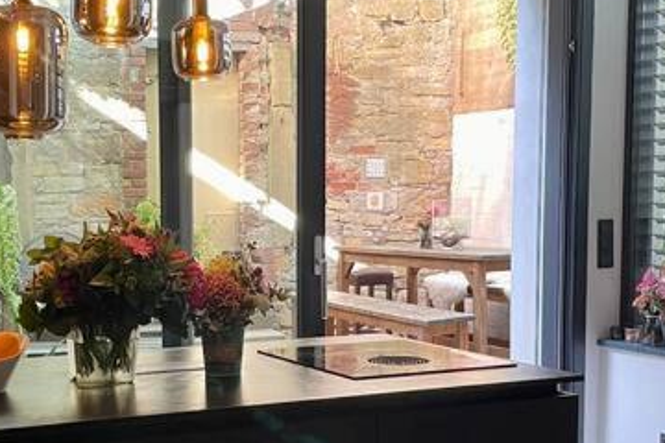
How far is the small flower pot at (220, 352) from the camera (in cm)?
312.3
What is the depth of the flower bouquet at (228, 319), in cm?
305.7
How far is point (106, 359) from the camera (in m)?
2.99
